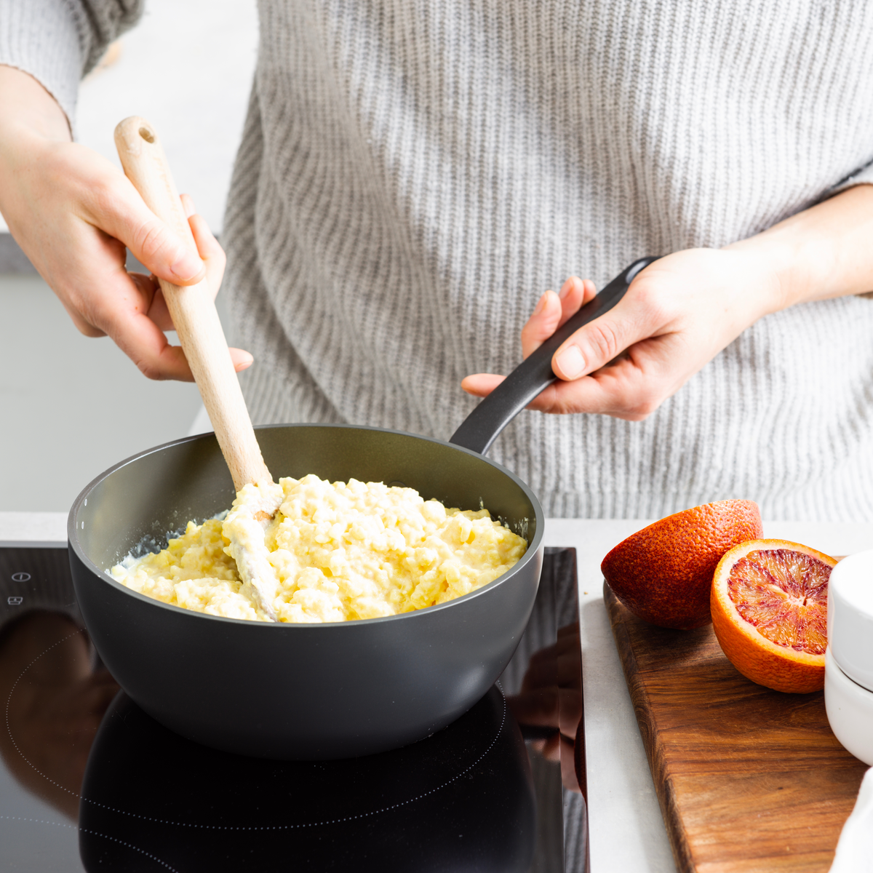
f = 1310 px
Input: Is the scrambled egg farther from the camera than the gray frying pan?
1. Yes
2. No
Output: 1
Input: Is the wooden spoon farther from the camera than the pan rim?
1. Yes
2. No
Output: 1
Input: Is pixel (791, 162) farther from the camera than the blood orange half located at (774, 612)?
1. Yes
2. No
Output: 1
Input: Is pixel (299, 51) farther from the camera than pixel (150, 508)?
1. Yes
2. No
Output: 1
